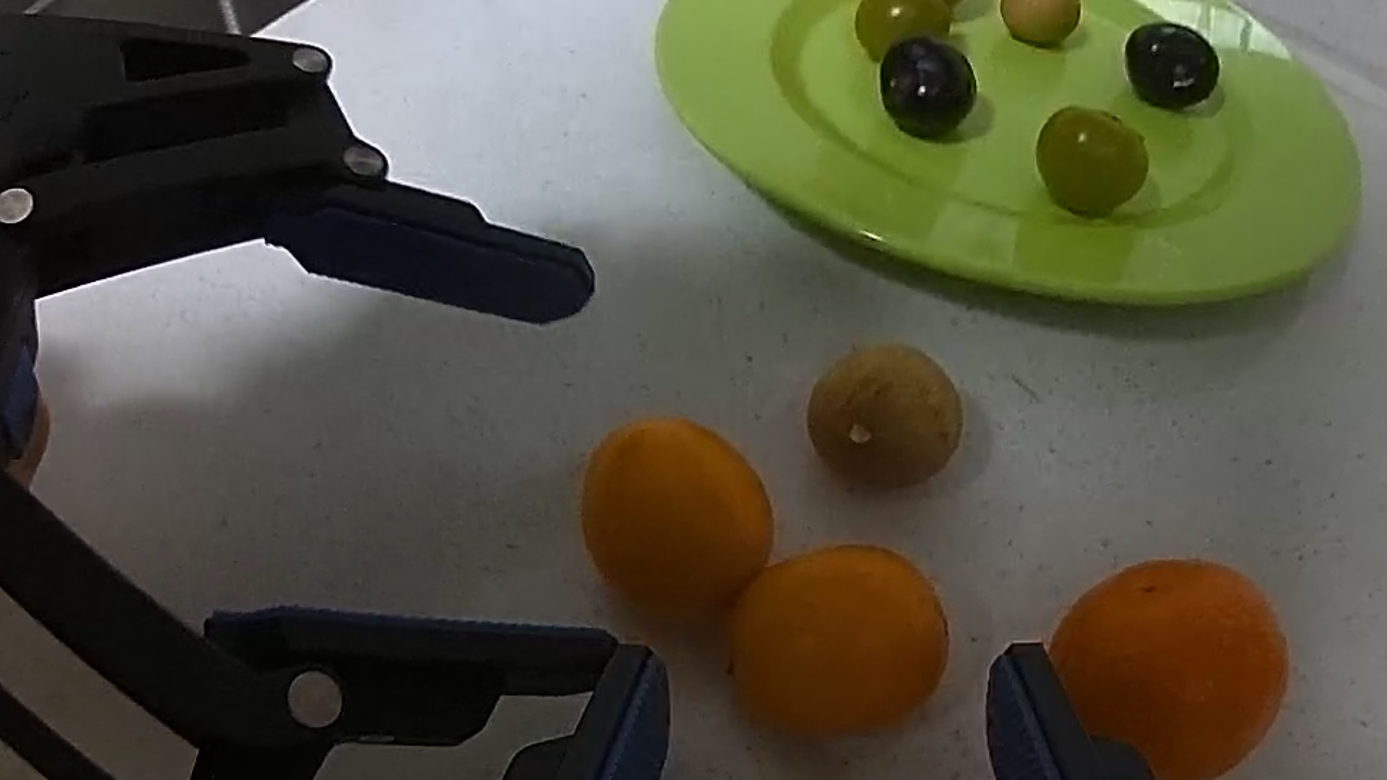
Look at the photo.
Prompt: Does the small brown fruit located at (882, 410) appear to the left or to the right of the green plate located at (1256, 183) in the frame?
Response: left

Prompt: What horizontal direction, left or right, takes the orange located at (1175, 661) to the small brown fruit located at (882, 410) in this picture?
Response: left

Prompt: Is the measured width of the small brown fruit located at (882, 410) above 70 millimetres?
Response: no

